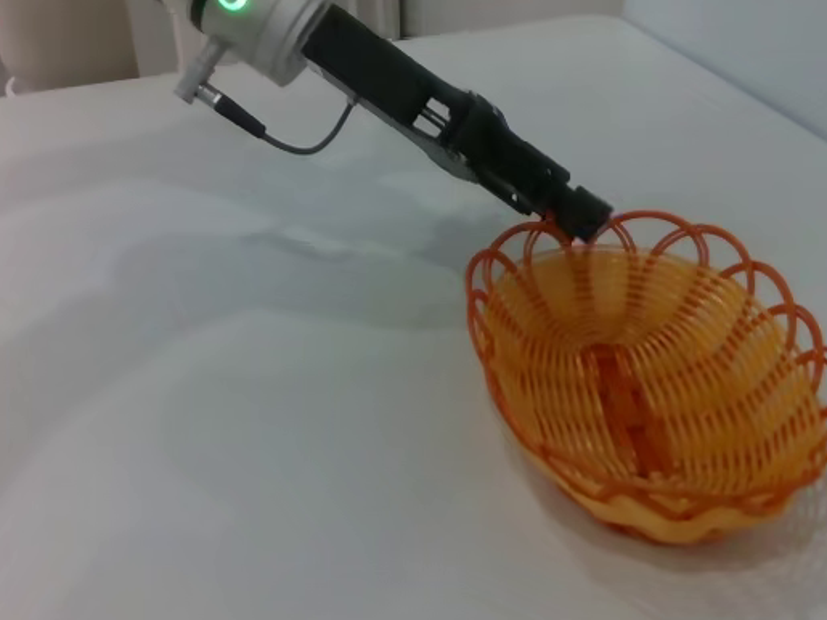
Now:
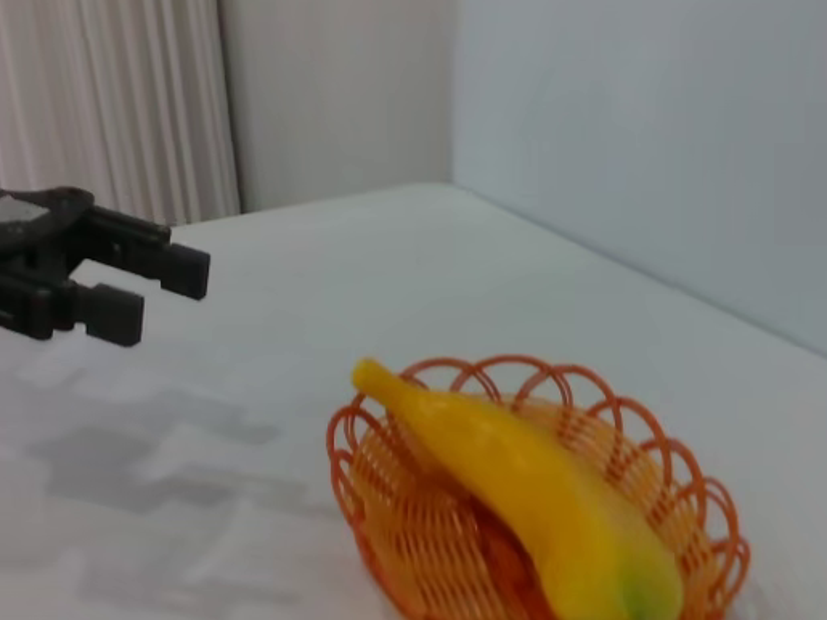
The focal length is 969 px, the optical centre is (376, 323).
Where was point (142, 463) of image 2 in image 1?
[297, 283]
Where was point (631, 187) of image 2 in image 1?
[810, 37]
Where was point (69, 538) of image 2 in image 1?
[234, 343]
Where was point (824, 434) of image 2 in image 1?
out of view
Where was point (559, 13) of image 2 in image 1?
out of view
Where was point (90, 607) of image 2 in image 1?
[251, 404]
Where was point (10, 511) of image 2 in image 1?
[184, 314]
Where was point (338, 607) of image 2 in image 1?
[463, 428]
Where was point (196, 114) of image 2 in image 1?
out of view
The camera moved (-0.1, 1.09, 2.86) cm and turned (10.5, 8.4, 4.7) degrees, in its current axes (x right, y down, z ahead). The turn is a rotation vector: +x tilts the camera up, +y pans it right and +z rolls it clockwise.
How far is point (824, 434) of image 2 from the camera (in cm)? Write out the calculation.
Same point in image 1: out of view, so can't triangulate
Depth ≈ 43.7 cm
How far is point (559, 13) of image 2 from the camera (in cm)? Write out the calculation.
Same point in image 1: out of view, so can't triangulate
Depth ≈ 64.9 cm
